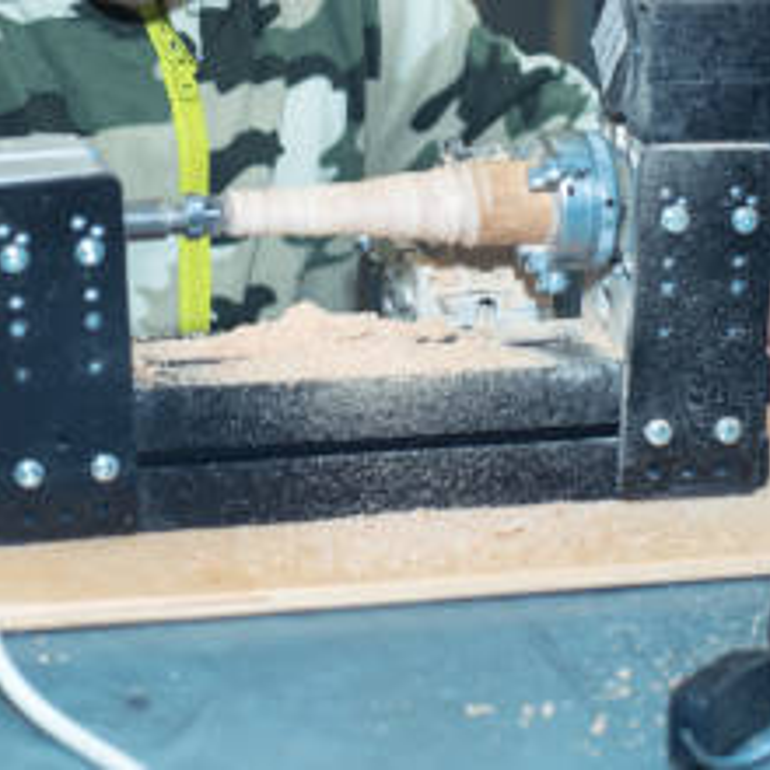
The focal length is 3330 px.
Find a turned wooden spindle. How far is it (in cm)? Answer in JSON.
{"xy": [404, 208], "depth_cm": 125.2}
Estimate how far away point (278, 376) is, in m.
1.27
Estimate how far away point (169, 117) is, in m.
1.51
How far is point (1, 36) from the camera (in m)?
1.48
